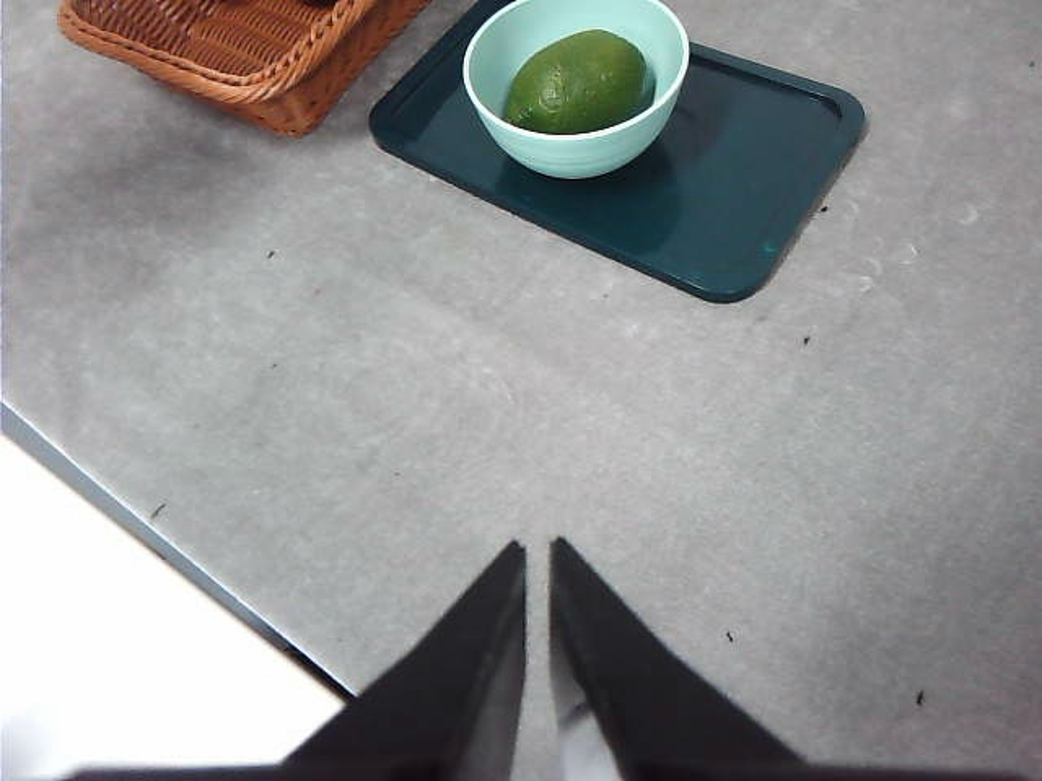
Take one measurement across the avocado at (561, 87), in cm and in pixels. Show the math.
Actual size: about 7.8 cm
Edges: (506, 103), (645, 65)
Size in the image = sqrt((645 - 506)^2 + (103 - 65)^2) = 144 px
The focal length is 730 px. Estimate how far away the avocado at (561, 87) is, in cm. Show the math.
Distance = focal length * actual size / size in the image = 730 * 7.8 / 144 = 39.5 cm
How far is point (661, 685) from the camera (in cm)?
7.8
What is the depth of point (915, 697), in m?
0.289
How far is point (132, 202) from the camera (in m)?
0.462
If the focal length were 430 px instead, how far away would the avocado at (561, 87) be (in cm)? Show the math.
Distance = focal length * actual size / size in the image = 430 * 7.8 / 144 = 23.3 cm
